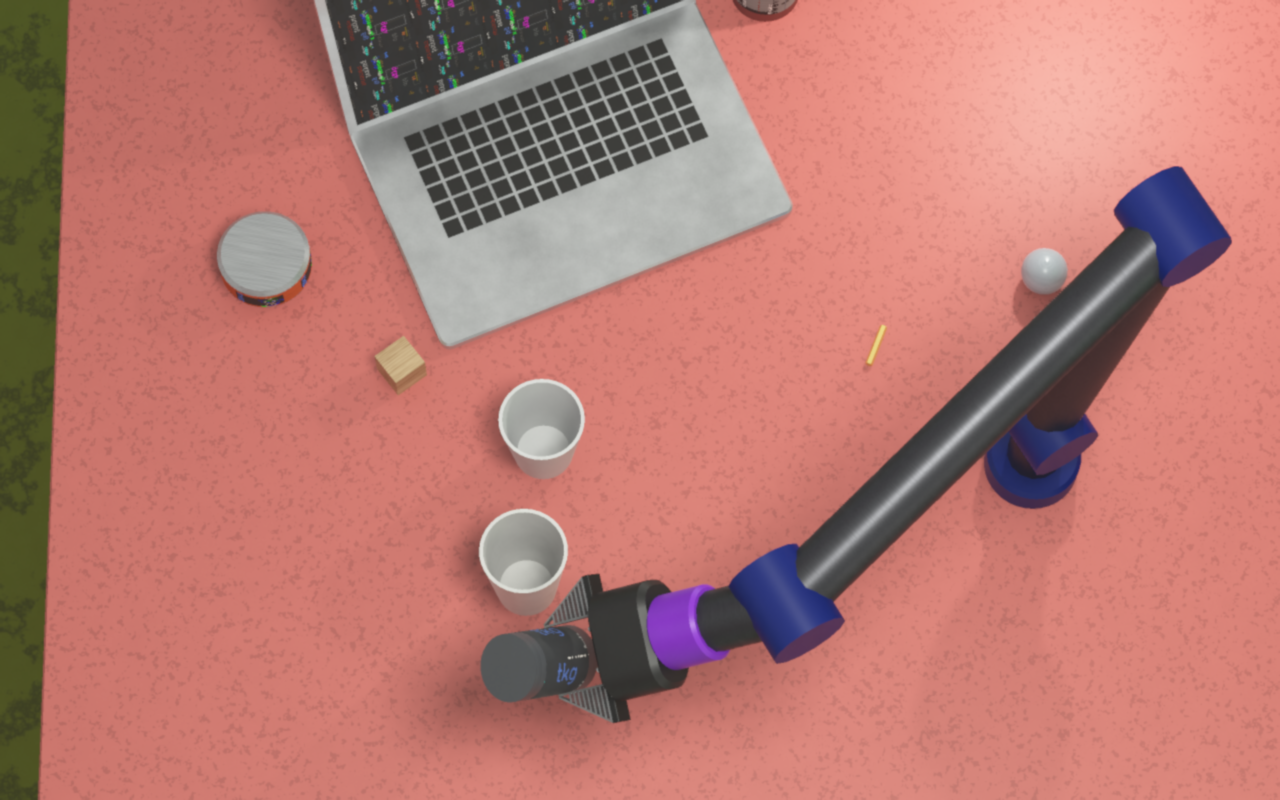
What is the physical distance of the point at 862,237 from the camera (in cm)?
323.4

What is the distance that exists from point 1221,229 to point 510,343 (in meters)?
0.76

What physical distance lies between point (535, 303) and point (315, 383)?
21.4 centimetres

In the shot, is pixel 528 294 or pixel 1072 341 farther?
pixel 528 294

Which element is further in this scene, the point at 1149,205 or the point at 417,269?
the point at 417,269

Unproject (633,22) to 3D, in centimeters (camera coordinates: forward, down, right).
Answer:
(329.2, -35.8, -0.6)

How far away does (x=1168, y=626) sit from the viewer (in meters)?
3.10

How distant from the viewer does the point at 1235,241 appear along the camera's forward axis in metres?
3.23

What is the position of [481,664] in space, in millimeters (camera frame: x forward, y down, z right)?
(2825, 215, -129)

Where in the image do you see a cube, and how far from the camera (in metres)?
[400,365], 3.152 metres

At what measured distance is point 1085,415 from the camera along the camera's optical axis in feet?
9.94

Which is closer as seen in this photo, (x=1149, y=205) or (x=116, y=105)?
(x=1149, y=205)

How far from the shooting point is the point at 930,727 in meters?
3.07

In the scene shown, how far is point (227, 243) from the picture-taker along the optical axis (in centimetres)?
319.1

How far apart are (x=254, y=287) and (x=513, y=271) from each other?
0.781ft

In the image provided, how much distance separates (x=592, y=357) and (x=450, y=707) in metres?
0.35

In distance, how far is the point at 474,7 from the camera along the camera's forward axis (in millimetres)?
3184

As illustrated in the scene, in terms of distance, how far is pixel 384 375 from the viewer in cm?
317.3
